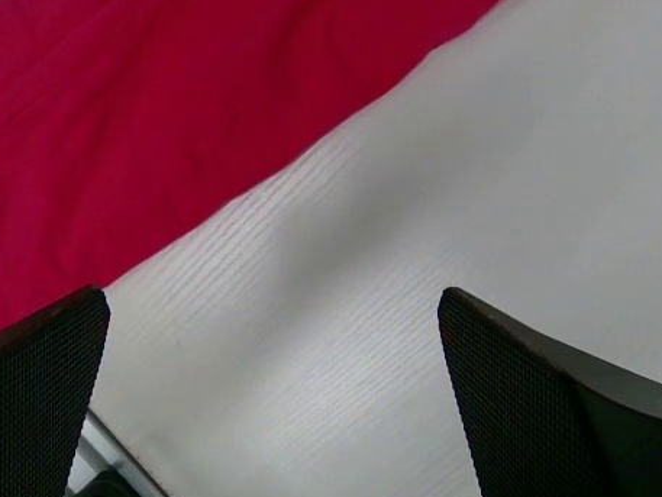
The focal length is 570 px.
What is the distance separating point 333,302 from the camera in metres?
0.310

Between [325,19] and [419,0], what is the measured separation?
4.7 centimetres

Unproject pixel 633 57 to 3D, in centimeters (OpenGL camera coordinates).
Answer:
(15.0, 9.5, -29.1)

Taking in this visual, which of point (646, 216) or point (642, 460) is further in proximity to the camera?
point (646, 216)

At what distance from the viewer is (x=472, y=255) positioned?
30.5 centimetres

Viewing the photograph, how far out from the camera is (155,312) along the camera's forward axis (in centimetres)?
31.5

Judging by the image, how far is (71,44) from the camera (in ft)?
0.927

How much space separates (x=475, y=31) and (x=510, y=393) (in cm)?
23.2

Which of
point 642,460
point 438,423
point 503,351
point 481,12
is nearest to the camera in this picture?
point 642,460

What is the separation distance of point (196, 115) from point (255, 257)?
0.270 feet

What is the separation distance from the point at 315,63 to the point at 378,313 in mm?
136

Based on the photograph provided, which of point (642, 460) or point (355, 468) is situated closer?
point (642, 460)

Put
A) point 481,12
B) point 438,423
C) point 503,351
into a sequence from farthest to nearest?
1. point 438,423
2. point 481,12
3. point 503,351

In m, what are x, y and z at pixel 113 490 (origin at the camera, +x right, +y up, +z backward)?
(-0.127, -0.141, -0.323)

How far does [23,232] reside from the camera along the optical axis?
293 mm

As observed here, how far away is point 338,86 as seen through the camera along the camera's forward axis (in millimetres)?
289

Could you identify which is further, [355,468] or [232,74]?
[355,468]

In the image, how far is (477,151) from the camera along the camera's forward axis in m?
0.298

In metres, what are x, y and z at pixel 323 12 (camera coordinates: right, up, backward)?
(-0.004, 0.119, -0.281)

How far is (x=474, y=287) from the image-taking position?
0.306m

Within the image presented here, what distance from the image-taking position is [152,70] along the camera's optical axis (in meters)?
0.289

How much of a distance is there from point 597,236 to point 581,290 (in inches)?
1.13

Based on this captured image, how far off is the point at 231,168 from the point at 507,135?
0.144 metres
